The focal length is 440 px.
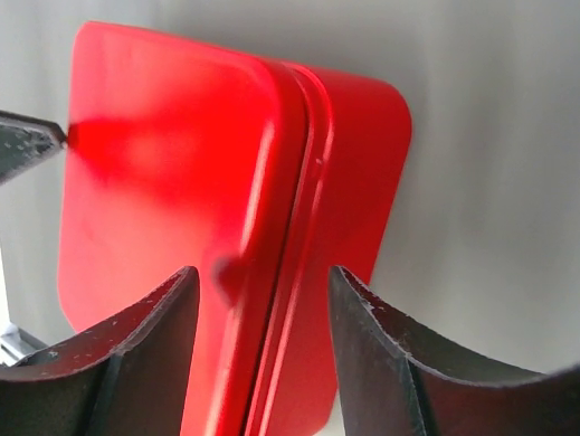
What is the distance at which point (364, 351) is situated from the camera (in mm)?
94

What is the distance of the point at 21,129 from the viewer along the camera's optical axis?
0.226m

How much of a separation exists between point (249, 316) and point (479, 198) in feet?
0.307

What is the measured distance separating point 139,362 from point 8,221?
0.626m

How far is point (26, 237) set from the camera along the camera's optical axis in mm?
538

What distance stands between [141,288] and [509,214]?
154 mm

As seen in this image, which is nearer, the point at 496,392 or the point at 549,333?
the point at 496,392

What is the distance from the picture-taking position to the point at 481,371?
0.222ft

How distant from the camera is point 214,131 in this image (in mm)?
149

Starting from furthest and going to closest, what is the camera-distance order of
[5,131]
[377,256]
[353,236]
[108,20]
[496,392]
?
[108,20] → [5,131] → [377,256] → [353,236] → [496,392]

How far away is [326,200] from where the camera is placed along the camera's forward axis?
149 millimetres

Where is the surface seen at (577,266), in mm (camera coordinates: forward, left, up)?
(144, -93, -16)

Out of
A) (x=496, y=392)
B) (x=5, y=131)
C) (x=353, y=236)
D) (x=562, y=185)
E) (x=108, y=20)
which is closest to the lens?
(x=496, y=392)

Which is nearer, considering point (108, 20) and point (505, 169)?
point (505, 169)

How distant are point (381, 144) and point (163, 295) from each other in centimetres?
9.7

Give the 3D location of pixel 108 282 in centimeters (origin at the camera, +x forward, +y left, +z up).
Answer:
(22.3, 9.4, -3.3)

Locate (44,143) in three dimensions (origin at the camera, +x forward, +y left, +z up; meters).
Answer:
(0.232, 0.134, 0.041)

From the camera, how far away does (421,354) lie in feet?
0.259

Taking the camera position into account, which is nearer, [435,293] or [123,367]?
[123,367]

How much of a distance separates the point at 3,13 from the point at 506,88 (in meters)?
0.580

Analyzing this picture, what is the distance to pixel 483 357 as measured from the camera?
0.079m

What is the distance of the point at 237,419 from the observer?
16.3cm
